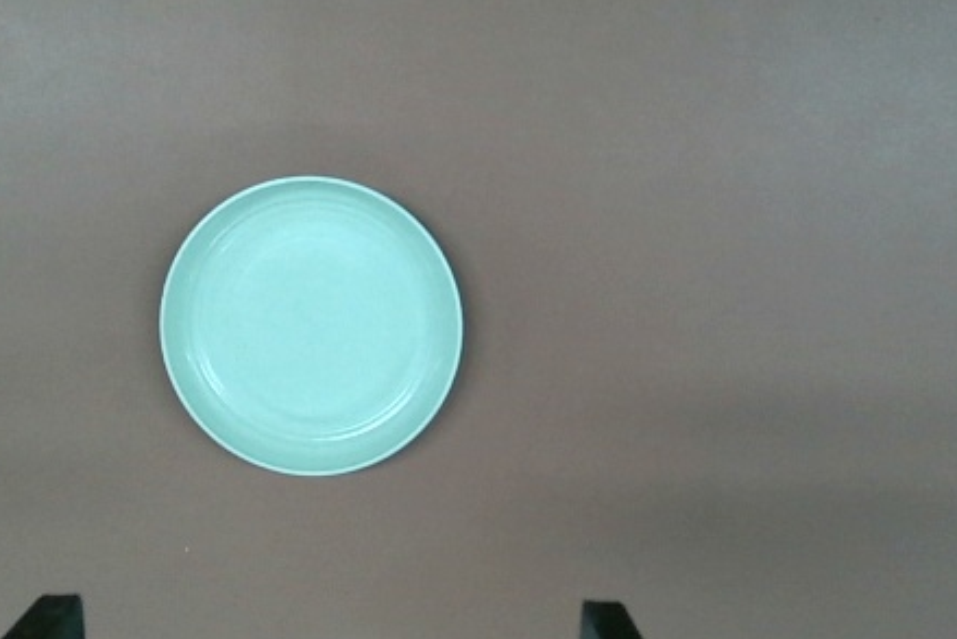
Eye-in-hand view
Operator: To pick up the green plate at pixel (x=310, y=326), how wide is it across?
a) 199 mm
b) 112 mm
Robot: a
